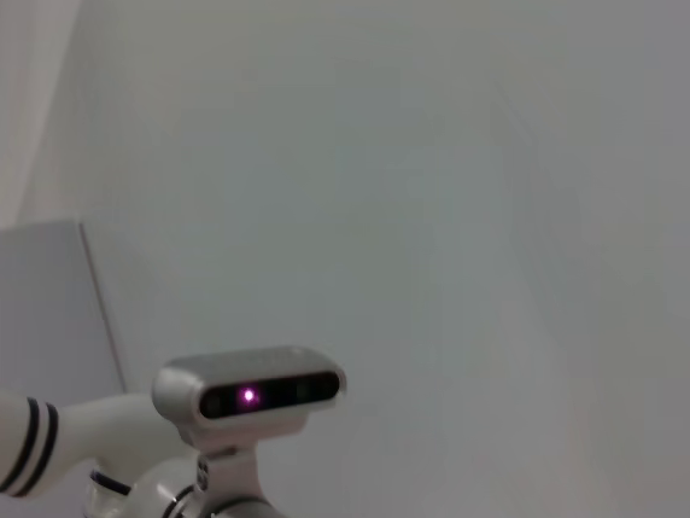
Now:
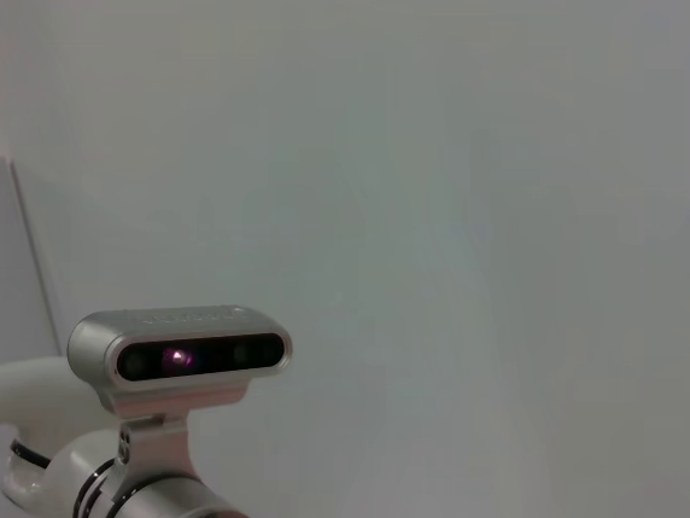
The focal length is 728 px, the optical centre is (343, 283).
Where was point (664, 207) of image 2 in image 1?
out of view
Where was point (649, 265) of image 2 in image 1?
out of view
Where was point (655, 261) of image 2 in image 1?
out of view
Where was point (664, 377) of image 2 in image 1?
out of view
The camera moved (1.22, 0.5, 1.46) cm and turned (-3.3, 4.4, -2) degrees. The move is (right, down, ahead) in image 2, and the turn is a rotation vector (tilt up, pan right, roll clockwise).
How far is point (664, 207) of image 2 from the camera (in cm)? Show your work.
Match in image 1: out of view, so can't triangulate
Estimated depth ≈ 51.9 cm
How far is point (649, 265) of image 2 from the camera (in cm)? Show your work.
Match in image 1: out of view, so can't triangulate
Estimated depth ≈ 53.7 cm
